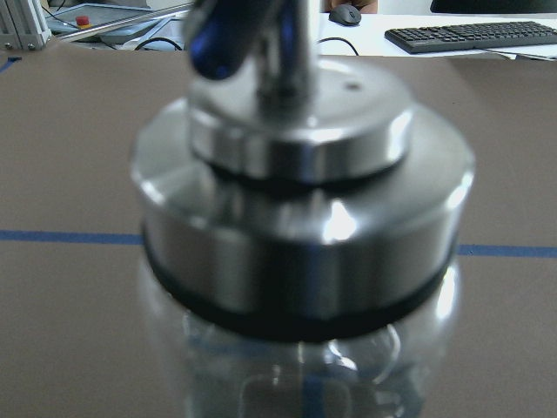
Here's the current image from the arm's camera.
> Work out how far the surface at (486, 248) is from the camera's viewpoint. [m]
Its depth is about 0.280 metres.
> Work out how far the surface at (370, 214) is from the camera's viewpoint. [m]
Its depth is about 0.170 metres.
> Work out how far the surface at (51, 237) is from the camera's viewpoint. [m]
Its depth is about 0.282 metres.
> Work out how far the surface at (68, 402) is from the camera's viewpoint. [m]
Its depth is about 0.193 metres.
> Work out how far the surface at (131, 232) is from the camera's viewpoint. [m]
Its depth is about 0.287 metres.
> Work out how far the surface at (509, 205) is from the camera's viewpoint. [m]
Its depth is about 0.318 metres.
